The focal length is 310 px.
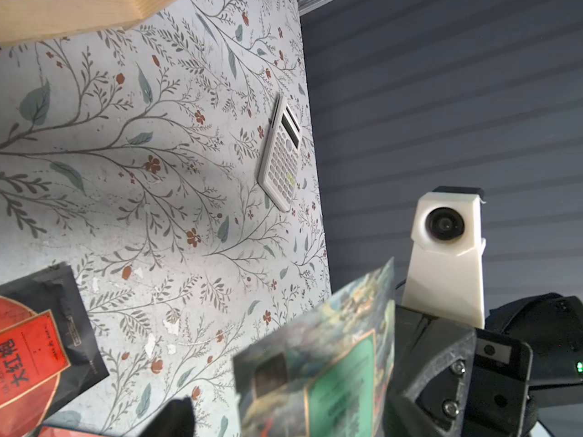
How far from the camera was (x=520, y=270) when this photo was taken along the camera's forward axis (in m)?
0.550

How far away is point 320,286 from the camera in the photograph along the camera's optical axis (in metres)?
0.578

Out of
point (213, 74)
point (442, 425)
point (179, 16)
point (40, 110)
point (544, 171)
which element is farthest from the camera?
point (544, 171)

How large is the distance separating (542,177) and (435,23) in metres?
0.319

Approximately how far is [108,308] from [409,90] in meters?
0.611

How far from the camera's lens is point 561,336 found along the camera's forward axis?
0.748ft

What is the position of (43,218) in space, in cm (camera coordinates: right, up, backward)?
(-16.0, 0.0, -19.4)

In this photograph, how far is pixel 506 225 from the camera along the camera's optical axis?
0.557m

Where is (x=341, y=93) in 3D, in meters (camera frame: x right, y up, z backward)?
(0.106, 0.247, -0.674)

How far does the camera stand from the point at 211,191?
341 mm

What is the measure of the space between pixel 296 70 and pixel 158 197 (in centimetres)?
42.4

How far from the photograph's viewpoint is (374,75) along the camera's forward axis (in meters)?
0.643

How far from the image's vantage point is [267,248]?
0.429m

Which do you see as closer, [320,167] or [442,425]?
[442,425]

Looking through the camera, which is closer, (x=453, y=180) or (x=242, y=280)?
(x=242, y=280)

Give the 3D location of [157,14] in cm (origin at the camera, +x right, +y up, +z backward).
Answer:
(-13.0, 18.3, -30.6)

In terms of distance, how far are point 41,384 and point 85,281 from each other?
0.063 metres

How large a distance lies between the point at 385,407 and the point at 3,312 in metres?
0.207

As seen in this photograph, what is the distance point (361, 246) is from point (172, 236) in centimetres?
47.0

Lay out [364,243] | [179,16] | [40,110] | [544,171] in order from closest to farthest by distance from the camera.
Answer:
[40,110]
[179,16]
[544,171]
[364,243]

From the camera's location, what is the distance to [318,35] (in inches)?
27.14

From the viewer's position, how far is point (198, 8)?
363 mm

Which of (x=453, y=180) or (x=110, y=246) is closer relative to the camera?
(x=110, y=246)
